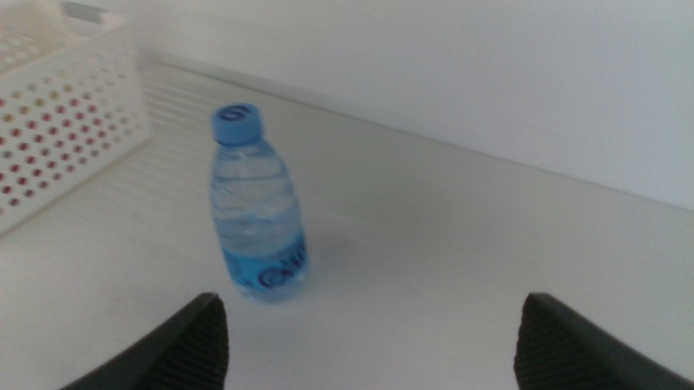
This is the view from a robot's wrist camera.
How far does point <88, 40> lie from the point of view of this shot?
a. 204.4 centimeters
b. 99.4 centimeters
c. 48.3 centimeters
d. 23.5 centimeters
c
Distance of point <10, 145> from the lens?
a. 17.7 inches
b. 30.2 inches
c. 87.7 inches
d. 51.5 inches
a
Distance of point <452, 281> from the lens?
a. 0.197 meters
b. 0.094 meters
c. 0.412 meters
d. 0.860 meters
c
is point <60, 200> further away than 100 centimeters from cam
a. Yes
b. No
b
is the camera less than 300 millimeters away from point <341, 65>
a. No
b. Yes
a
